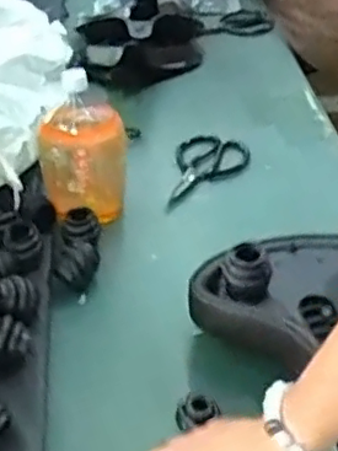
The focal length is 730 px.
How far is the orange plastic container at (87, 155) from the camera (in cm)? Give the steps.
Edges: (104, 102), (104, 224)
Real size: about 15.6 cm
Size in pixels = 224 - 102 = 122 px
Depth = focal length * real size / size in pixels = 730 * 15.6 / 122 = 93.3 cm
